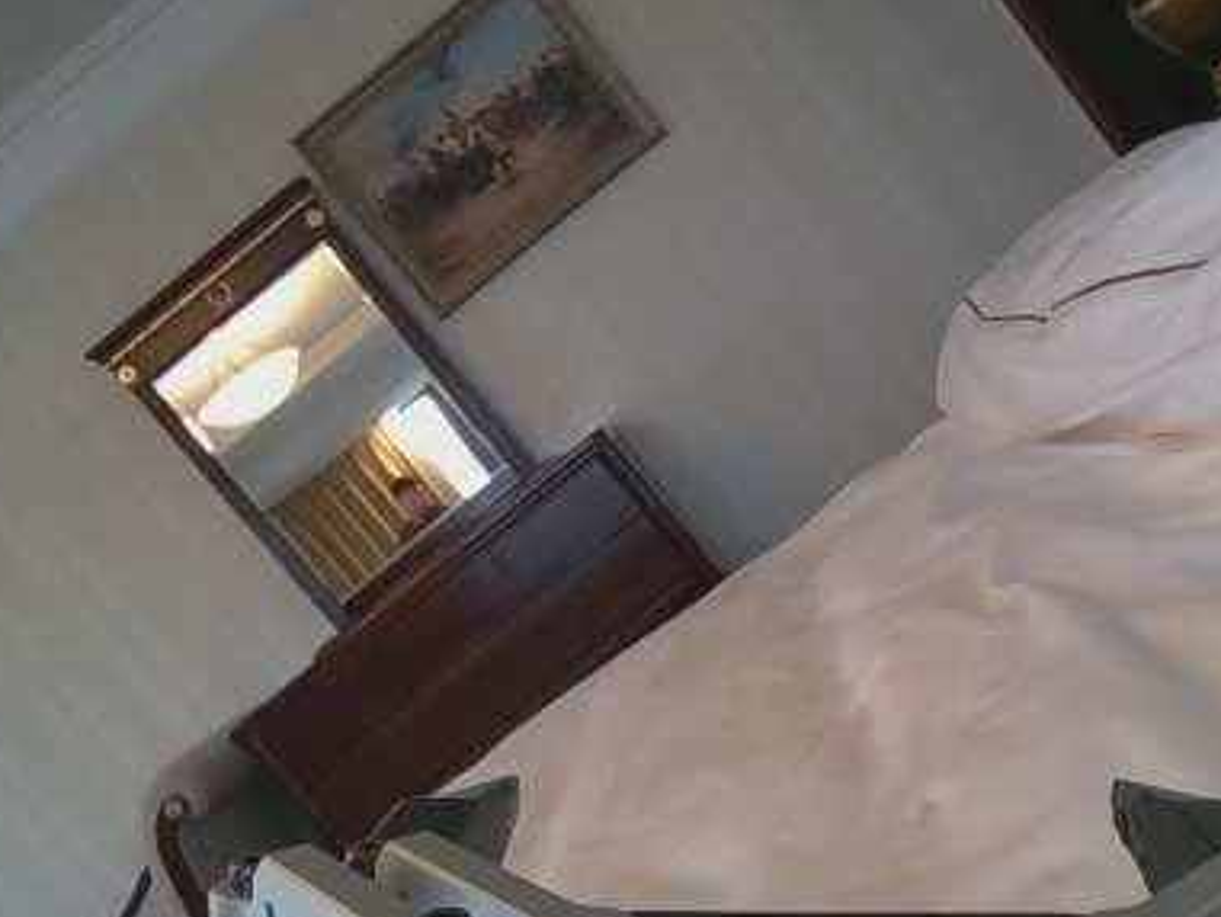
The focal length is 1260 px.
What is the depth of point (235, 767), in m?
2.940
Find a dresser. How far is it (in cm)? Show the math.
Position in the image: (575, 562)
Edge pixels: (279, 781), (661, 500)
Size in the image = sqrt((661 - 279)^2 + (781 - 500)^2) = 474 px
Actual size: about 114.3 cm
Depth = focal length * actual size / size in the image = 1260 * 114.3 / 474 = 303.8 cm
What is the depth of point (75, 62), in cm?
319.2
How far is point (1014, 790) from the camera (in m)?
0.512
